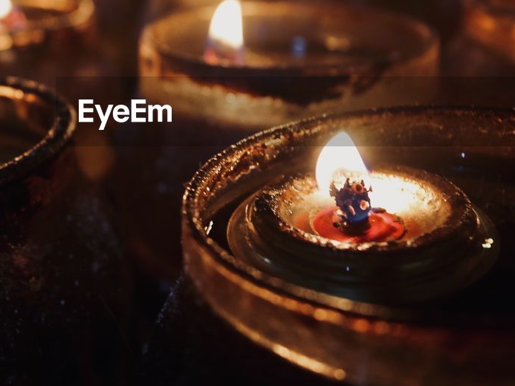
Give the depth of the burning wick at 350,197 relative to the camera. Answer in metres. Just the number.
0.245

